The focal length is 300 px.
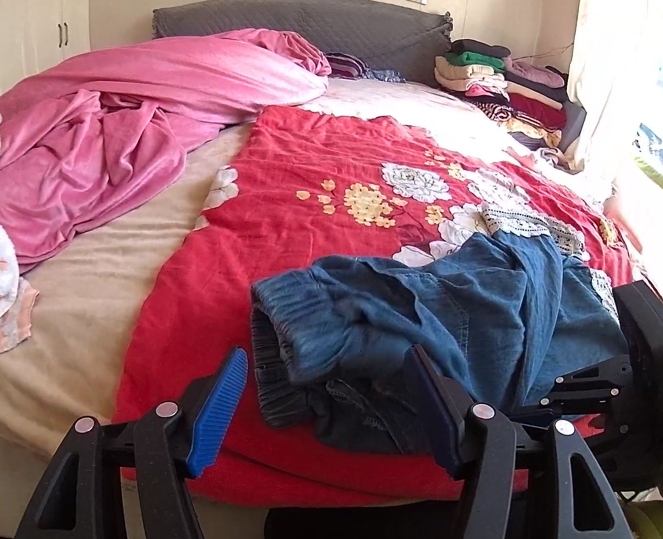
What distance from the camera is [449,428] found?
6.8 cm

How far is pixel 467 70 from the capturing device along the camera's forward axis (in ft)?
4.687

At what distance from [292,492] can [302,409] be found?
61 mm

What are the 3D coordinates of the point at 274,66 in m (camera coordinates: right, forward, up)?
(-0.150, 0.670, 0.552)

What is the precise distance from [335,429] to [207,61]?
27.30 inches

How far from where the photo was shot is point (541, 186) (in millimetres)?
548

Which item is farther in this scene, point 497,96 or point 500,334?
point 497,96

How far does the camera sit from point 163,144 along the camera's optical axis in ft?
1.363

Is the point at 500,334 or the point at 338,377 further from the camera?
the point at 500,334

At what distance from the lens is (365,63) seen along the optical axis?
172.4 centimetres

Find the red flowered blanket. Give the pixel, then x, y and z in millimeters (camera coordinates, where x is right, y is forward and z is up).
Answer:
(323, 186), at (-10, 397, 112)

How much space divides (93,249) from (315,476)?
0.368m

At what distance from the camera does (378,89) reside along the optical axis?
1.274 metres

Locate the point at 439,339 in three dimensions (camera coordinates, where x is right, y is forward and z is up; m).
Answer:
(0.069, 0.179, -0.044)

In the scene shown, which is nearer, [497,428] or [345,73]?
[497,428]

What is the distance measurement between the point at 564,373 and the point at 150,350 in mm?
380

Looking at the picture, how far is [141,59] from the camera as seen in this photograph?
0.391 m

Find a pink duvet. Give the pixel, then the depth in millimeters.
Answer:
[128,128], 375 millimeters

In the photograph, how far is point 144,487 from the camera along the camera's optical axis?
1.65 inches
